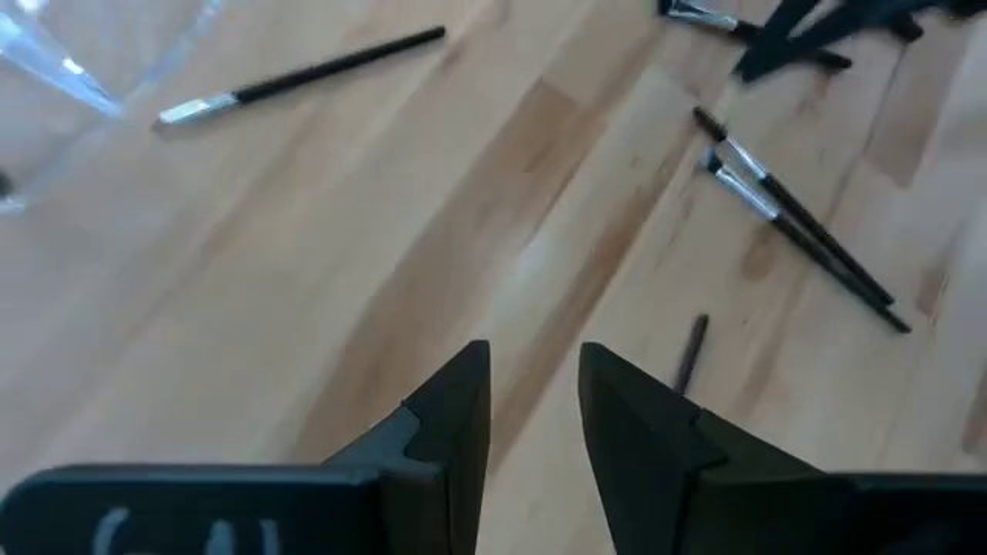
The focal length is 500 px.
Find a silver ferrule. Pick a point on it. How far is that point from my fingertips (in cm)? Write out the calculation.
Where the fingertips would meet: pixel (543, 370), depth ≈ 11.0 cm
Silver ferrule: pixel (196, 108), depth ≈ 21.4 cm
Forward = object depth − fingertip depth = 21.4 − 11.0 = 10.4 cm
Right of the fingertips ≈ -14.0 cm
Down from the fingertips ≈ -9.5 cm
Total distance = √(forward² + right² + down²) = √(10.4² + (-14.0)² + (-9.5)²) = 19.9 cm
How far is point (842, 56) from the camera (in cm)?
30.6
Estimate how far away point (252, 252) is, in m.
0.211
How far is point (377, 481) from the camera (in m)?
0.034
